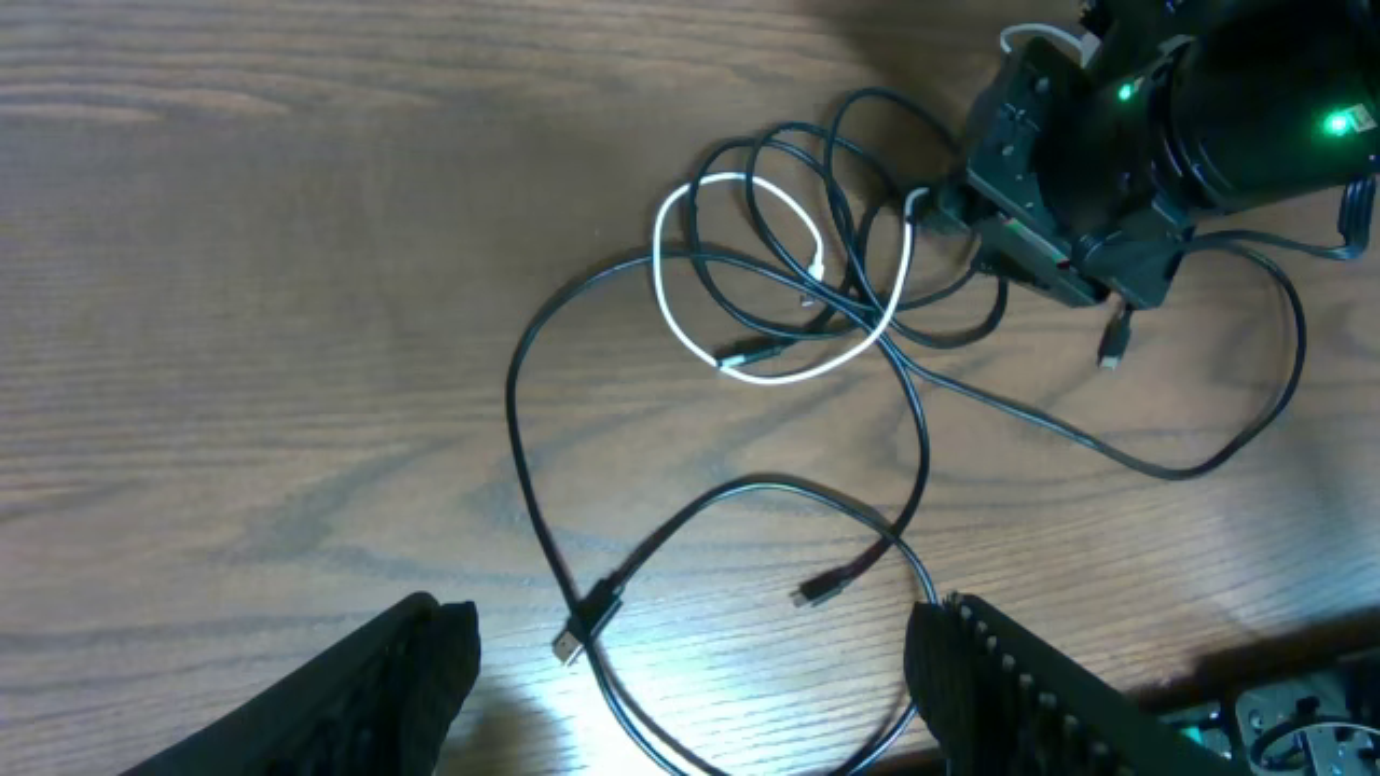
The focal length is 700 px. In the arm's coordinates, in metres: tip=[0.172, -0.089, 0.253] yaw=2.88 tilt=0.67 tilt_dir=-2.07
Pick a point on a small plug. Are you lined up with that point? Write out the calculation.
Small plug: pixel (600, 604)
Going straight down, the gripper lands at: (592, 554)
Error right in the image ≈ 0.004 m
Error up in the image ≈ -0.024 m
Image right, in the arm's axes = (cos(yaw), sin(yaw)) = (cos(2.88), sin(2.88)) = (-0.966, 0.259)
Image up, in the arm's axes = (-sin(yaw), cos(yaw)) = (-0.259, -0.966)
Move = error right * image right + error up * image up = 0.004 * (-0.966, 0.259) + (-0.024) * (-0.259, -0.966) = (0.002, 0.024) m
New position = tip + move = (0.172, -0.089) + (0.002, 0.024) = (0.174, -0.065) m
Distance to move = sqrt(0.002^2 + 0.024^2) = 0.024 m
Lined up (within 0.02 m)? 0.024 >= 0.02, so no
